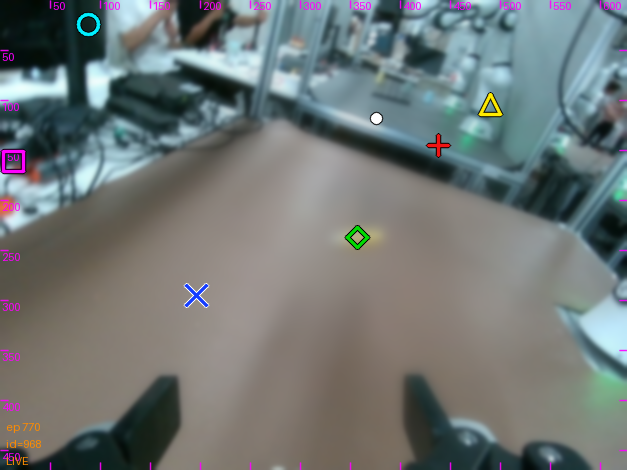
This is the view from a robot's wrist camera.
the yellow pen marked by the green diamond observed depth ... 81.1 centimetres.
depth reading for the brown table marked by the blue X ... 53.7 centimetres.
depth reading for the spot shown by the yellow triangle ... 237.5 centimetres.
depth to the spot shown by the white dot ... 201.4 centimetres.
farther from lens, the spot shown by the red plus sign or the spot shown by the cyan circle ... The spot shown by the red plus sign.
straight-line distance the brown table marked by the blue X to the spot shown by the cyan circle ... 70.3 centimetres.
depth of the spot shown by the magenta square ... 66.4 centimetres.
